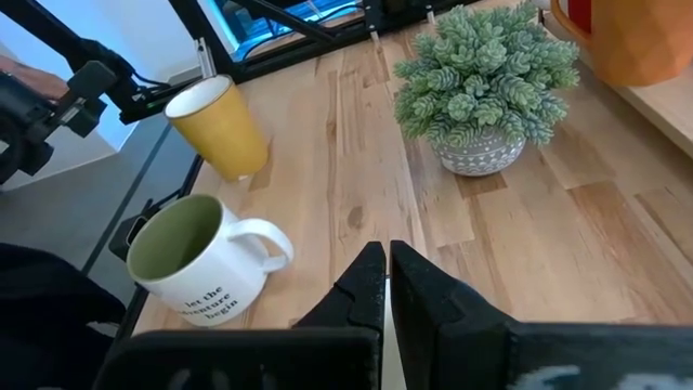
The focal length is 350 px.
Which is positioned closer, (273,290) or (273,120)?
(273,290)

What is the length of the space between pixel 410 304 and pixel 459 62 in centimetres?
24.9

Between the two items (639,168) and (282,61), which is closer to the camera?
(639,168)

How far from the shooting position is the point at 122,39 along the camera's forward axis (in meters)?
2.991

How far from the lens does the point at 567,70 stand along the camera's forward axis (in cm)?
27.6

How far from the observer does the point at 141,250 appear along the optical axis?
0.316 meters

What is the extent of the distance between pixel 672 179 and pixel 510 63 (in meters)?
0.168

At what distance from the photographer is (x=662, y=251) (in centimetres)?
25.1

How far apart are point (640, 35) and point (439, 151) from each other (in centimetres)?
17.8

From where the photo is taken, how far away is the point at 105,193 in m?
2.377

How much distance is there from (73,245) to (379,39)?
7.549ft

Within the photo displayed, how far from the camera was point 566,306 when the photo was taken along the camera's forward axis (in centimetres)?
24.8

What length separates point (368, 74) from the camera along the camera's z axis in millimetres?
577

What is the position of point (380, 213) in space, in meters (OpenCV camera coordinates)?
(0.030, 0.019, 0.365)

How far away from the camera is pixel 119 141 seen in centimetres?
279.4

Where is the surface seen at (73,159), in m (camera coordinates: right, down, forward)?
(-2.222, -0.286, 2.762)

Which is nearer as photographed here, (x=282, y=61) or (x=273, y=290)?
(x=273, y=290)

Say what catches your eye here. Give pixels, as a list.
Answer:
- white mug (195, 260)
